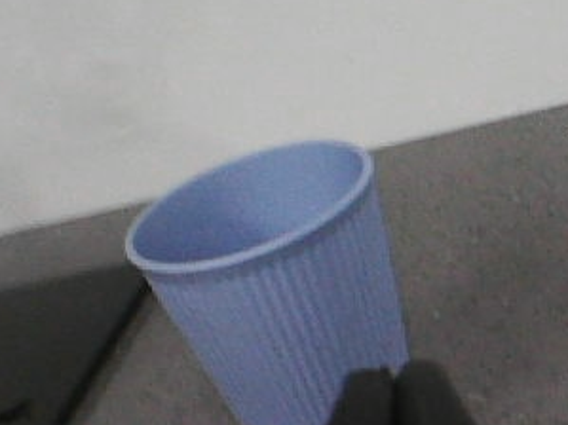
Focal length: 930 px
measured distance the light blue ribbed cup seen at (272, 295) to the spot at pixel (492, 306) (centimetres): 15.2
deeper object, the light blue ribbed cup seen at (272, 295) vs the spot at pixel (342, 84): spot at pixel (342, 84)
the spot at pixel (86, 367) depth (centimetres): 45.7
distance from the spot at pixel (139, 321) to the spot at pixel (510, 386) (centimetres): 22.1
